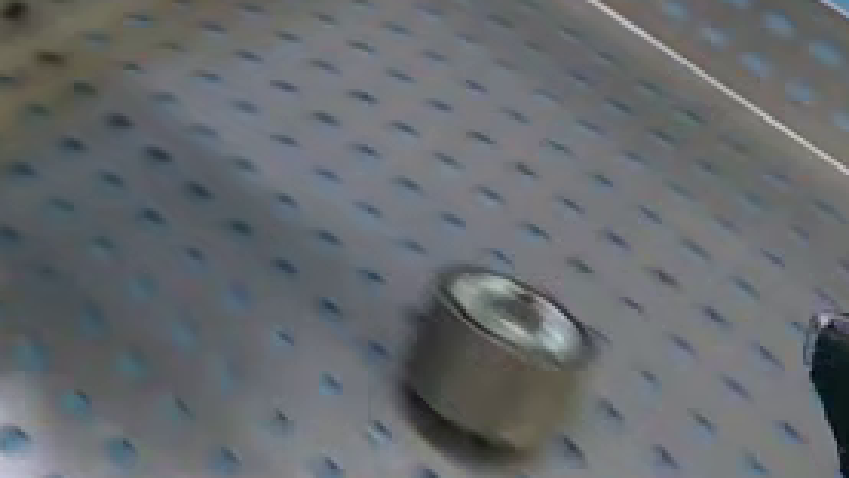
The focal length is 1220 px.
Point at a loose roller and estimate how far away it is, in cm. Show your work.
Location: (491, 353)
Endpoints: (418, 323), (574, 401)
Span in the image = √((574 - 418)² + (401 - 323)²) = 174 px
Actual span ≈ 3.6 cm
Distance from the camera = focal length × actual span / span in the image = 1220 × 3.6 / 174 = 25.2 cm
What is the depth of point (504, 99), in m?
0.346
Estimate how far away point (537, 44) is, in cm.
36.6
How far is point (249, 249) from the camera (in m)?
0.290
